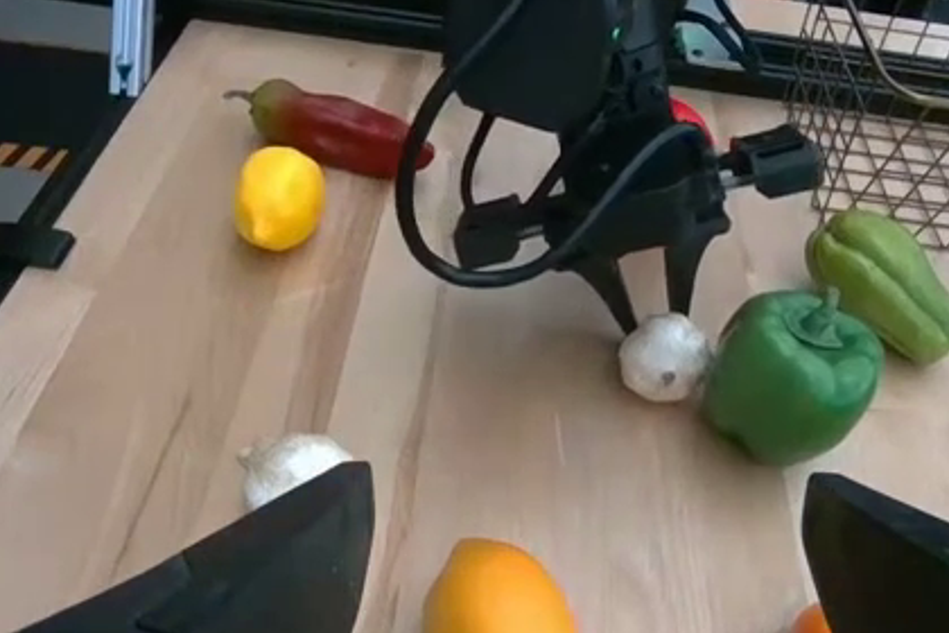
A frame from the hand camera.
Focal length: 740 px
Starting above the red pepper at (346,132), does the gripper need to move right in the image to reach the green pepper at (798,362)?
Answer: Yes.
Turning the picture 90 degrees clockwise into portrait, which half would hold the white garlic bulb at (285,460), the bottom or top?
Answer: Top.
If you average the pixel positions of the green pepper at (798,362) and the white garlic bulb, is the result to the left or right of the white garlic bulb?
Answer: Right.
With two side-by-side cameras at this spot, which would have the bigger pixel offset between views: the white garlic bulb or the red pepper at (346,132)?
Answer: The white garlic bulb.
Suppose the lens is sharp at the distance of the red pepper at (346,132). Is the white garlic bulb blurry from being behind the focus or in front of the focus?
Answer: In front of the focus.
